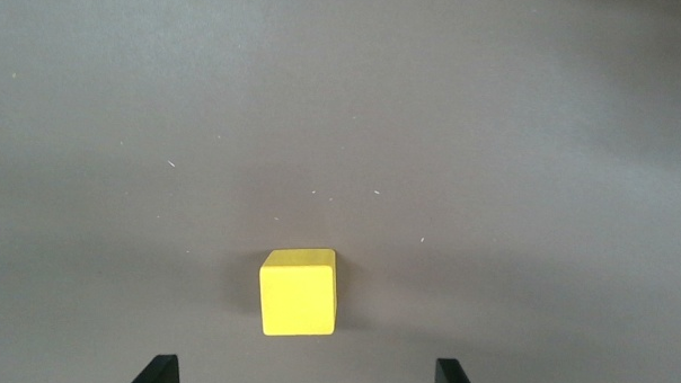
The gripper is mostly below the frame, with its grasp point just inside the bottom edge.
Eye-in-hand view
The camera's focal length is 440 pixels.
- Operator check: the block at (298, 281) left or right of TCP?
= left
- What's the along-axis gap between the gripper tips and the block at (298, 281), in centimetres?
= 12.3
